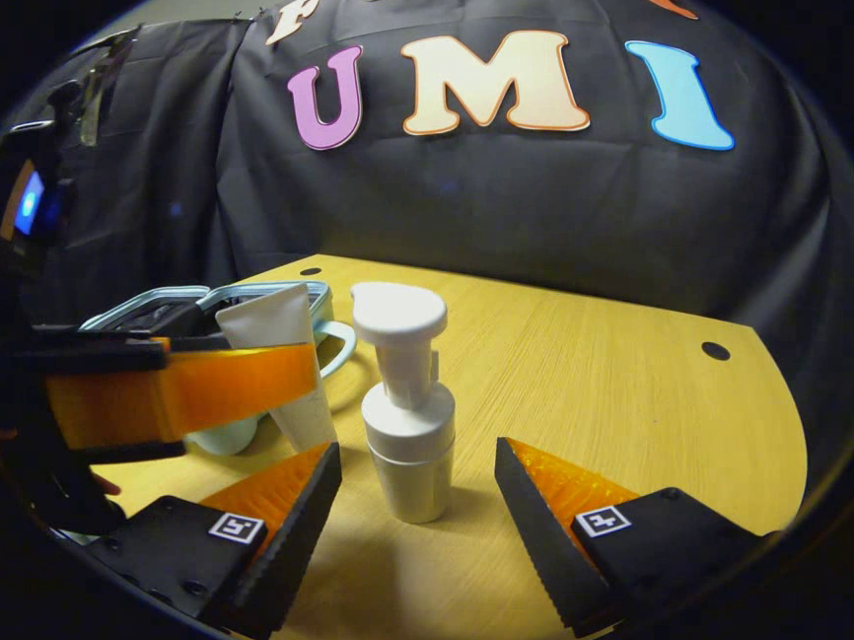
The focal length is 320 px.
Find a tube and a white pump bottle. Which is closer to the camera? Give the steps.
Tube: pixel (274, 323), depth ≈ 17.2 cm
White pump bottle: pixel (407, 410), depth ≈ 13.5 cm
Comparison: 13.5 < 17.2
Closer to the camera: white pump bottle
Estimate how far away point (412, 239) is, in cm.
70.0
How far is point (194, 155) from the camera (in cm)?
77.6
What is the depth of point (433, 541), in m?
0.17
